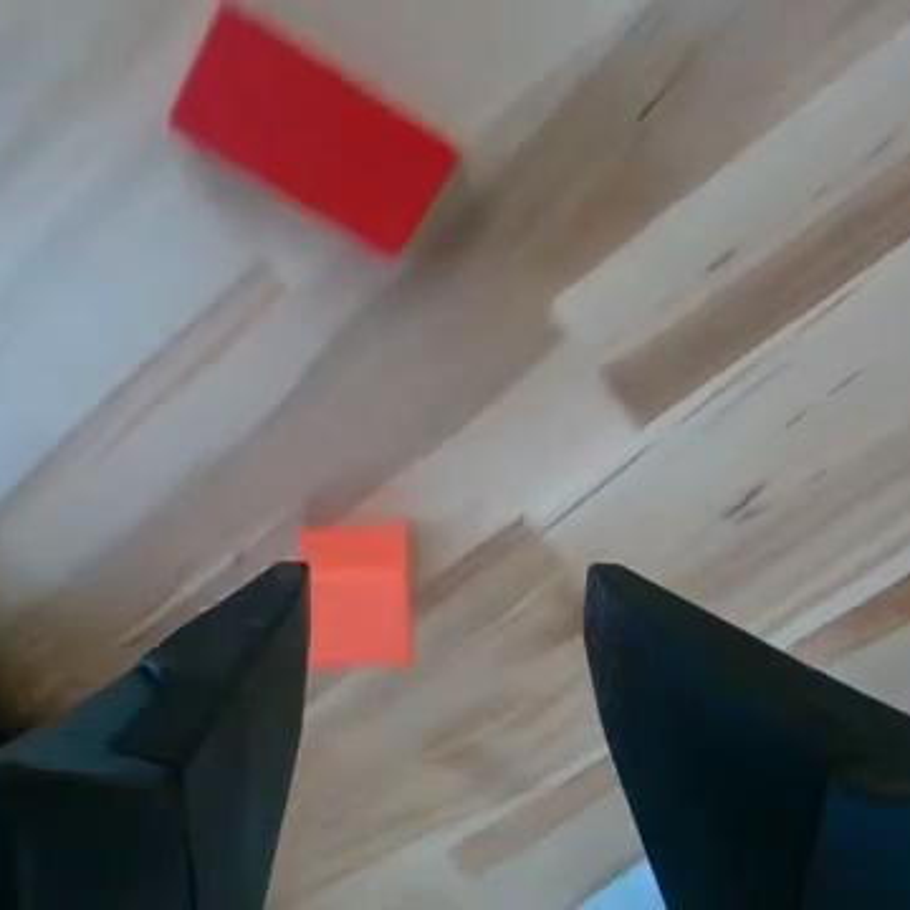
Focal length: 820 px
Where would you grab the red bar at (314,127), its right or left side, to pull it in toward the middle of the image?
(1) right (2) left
(1)
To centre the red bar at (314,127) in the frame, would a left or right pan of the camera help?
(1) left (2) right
(1)
